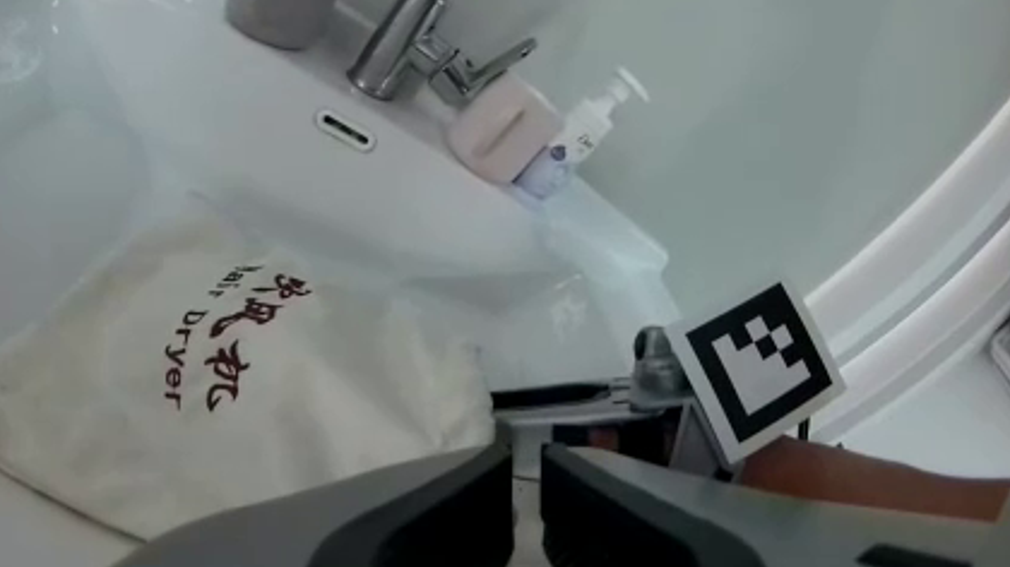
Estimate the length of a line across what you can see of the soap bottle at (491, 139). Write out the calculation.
True size ~ 9.2 cm
Endpoints: (466, 165), (537, 94)
Size in pixels = sqrt((537 - 466)**2 + (165 - 94)**2) = 100 px
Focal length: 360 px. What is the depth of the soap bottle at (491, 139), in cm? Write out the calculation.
Distance from the camera = focal length * true size / size in pixels = 360 * 9.2 / 100 = 33.1 cm
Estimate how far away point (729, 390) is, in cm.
13.4
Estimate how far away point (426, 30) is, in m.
0.276
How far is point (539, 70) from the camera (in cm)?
50.0
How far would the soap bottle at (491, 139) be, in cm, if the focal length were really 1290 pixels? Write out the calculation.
Distance from the camera = focal length * true size / size in pixels = 1290 * 9.2 / 100 = 118.7 cm
